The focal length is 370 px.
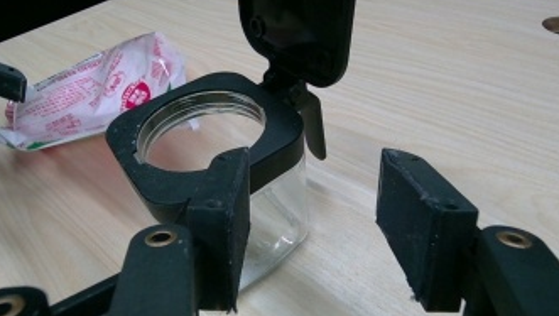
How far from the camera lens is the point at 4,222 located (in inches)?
9.52

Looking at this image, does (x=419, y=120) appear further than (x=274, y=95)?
Yes

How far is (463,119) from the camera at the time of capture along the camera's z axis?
0.904 feet

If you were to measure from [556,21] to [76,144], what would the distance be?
0.481 metres

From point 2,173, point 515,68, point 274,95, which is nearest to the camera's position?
point 274,95

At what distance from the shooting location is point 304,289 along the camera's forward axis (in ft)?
0.621

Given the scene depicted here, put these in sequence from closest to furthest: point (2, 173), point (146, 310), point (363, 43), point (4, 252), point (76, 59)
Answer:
point (146, 310), point (4, 252), point (2, 173), point (363, 43), point (76, 59)

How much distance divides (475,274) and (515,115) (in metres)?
0.254

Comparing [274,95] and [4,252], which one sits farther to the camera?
[4,252]

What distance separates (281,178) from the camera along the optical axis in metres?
0.156

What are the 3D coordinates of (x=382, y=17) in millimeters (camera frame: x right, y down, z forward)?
(118, -161, 417)

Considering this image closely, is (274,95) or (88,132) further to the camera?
(88,132)

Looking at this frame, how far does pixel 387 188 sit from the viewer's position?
0.314 feet

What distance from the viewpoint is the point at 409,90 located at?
1.014ft

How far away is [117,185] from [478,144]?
255 millimetres

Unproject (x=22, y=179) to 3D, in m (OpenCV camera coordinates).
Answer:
(-0.188, 0.016, 0.270)

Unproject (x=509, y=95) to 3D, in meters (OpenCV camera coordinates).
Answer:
(0.186, -0.051, 0.292)

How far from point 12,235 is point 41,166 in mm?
64

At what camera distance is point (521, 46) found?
34.7cm

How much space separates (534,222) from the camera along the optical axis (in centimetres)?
20.6

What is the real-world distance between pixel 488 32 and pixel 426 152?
0.205 metres

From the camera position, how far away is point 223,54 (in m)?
0.381

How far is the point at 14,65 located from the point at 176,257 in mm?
459
